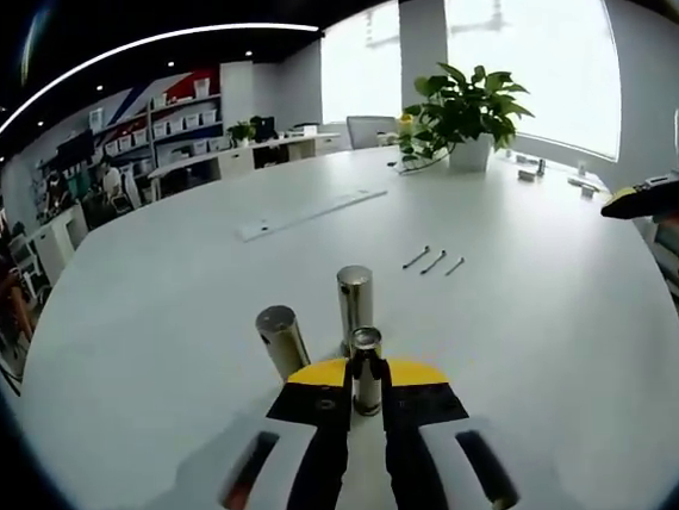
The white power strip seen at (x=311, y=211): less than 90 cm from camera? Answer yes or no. yes
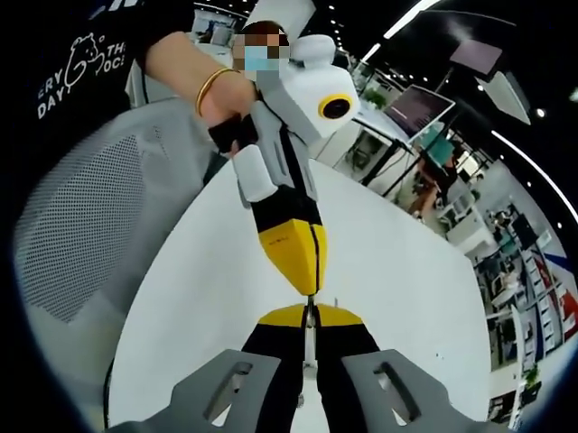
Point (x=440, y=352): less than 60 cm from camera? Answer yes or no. yes
